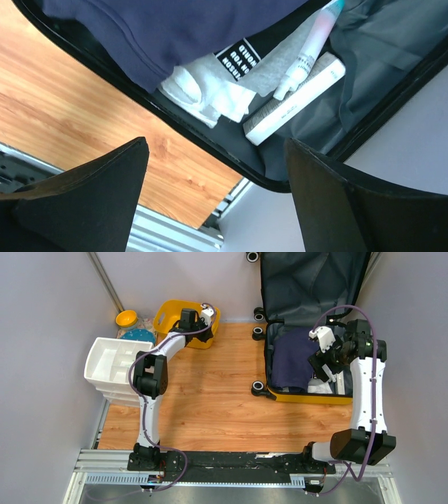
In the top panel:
I need the approach-axis distance from the fingertips to the navy garment at x=177, y=17. Report lengths in cm. Answer in JSON.
Answer: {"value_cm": 11.3}
Current distance from fingertips to the white box at x=294, y=106, in cm? Answer in JSON.
Answer: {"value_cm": 22.7}
What's the range from the camera to the tube at x=314, y=41, in cm? Answer in JSON.
Answer: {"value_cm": 31.4}
I need to center on the navy garment at x=177, y=17. Shift left or right? Answer in JSON.
Answer: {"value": "left"}
Is the tube at x=314, y=41 rightward of where the gripper currently is? Answer in JSON.
Answer: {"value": true}
